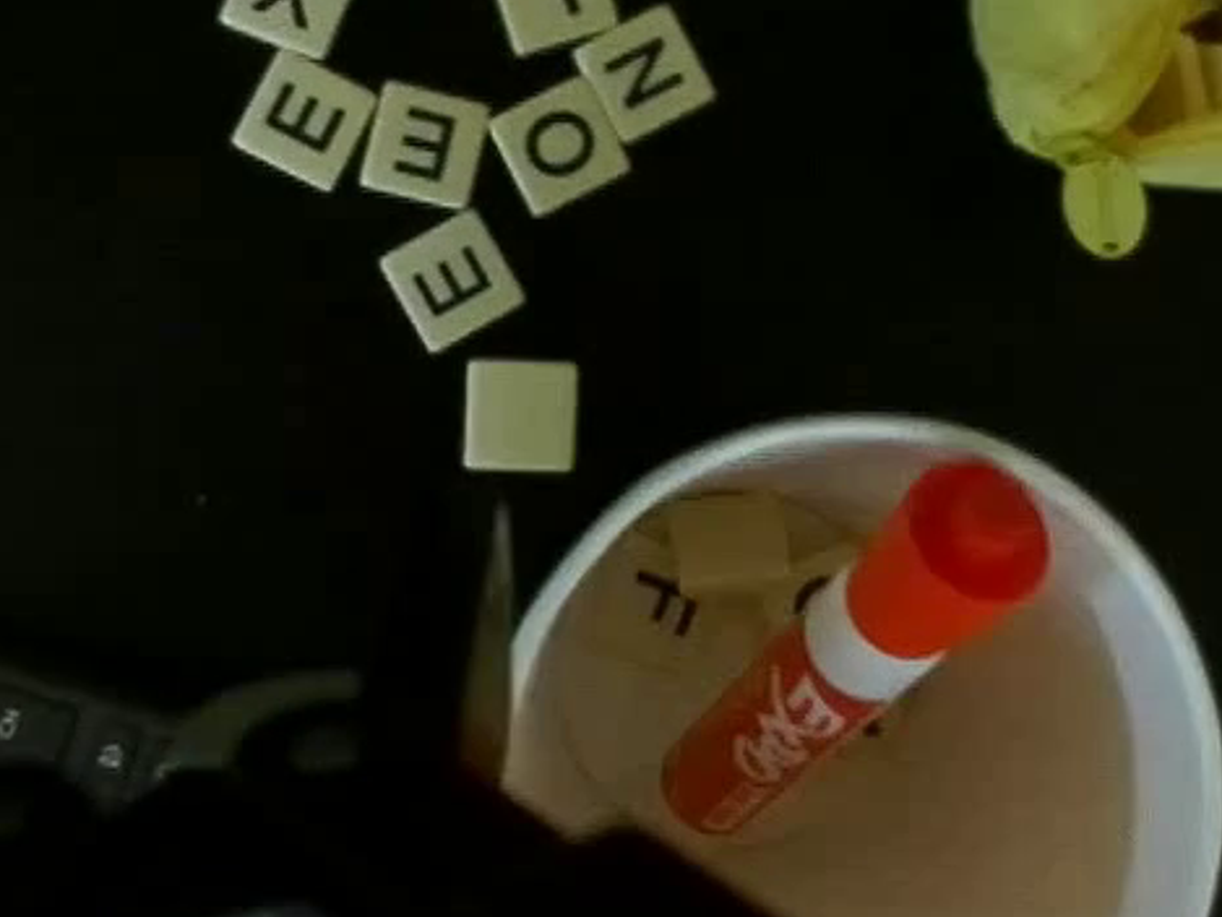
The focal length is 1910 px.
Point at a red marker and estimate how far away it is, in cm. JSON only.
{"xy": [954, 558], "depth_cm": 21.4}
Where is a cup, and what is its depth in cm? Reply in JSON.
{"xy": [1001, 832], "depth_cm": 27.3}
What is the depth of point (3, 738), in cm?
29.8
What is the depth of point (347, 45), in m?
0.327
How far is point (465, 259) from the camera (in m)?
0.326
